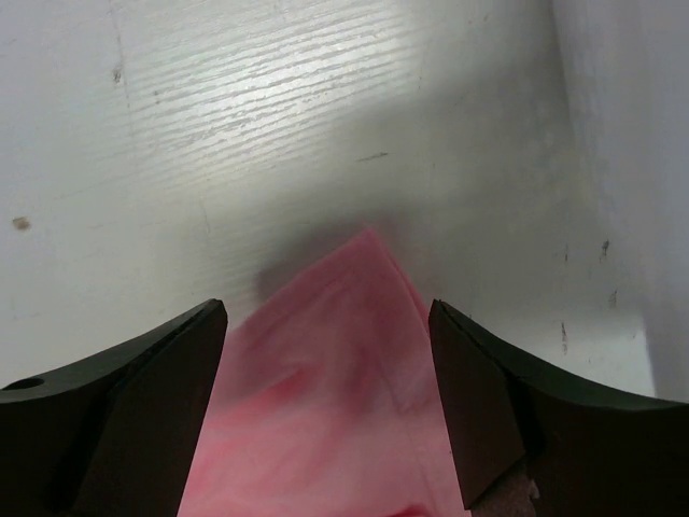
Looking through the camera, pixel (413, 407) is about 19.0 centimetres away.
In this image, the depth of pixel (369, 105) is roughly 14.9 centimetres.
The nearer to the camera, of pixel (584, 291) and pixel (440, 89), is pixel (440, 89).
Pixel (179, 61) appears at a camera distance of 14.6 centimetres.
